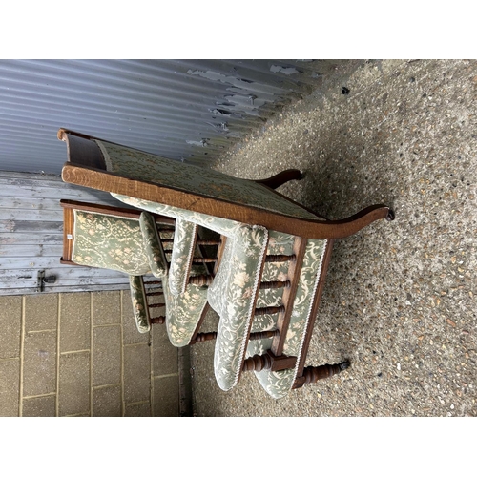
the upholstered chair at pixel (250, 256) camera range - 1.37 m.
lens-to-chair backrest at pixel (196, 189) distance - 1.31 m.
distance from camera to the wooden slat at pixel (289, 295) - 1.58 m.
